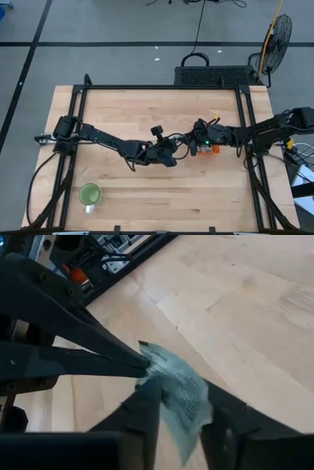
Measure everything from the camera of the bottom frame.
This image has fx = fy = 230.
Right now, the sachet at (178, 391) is 0.5 in from the gripper tips.
